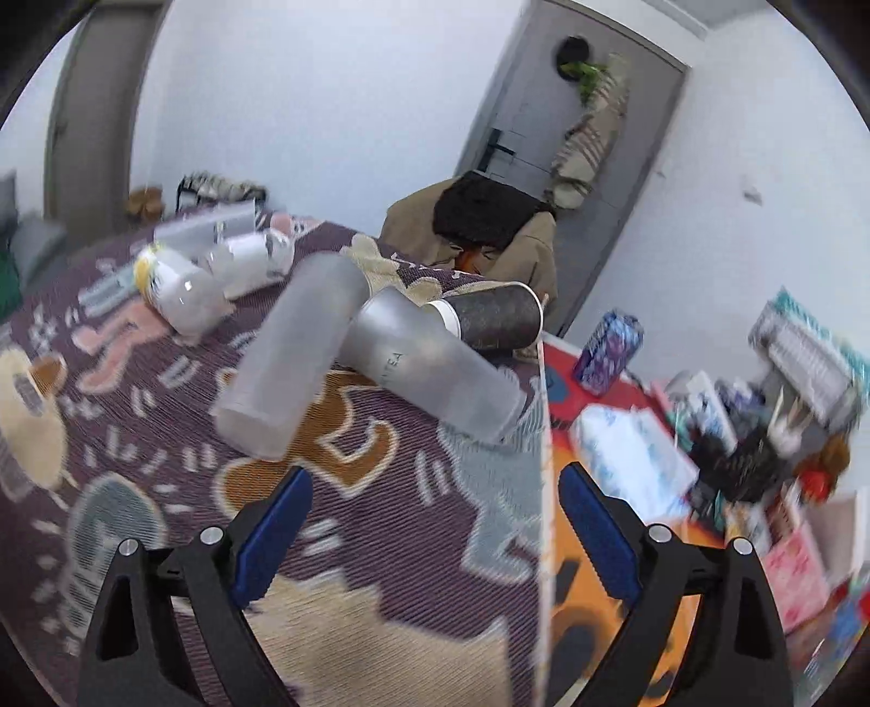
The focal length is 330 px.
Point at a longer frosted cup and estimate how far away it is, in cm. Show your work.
Location: (394, 345)
Opposite edges: (355, 319), (520, 412)
Span in pixels = √((520 − 355)² + (412 − 319)²) = 189 px
Physical span ≈ 15.4 cm
Distance = focal length × physical span / span in pixels = 330 × 15.4 / 189 = 26.9 cm
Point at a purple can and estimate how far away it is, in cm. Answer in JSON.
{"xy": [617, 337], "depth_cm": 38.0}
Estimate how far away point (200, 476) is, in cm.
17.9
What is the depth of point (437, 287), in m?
0.458
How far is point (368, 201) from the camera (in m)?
1.585
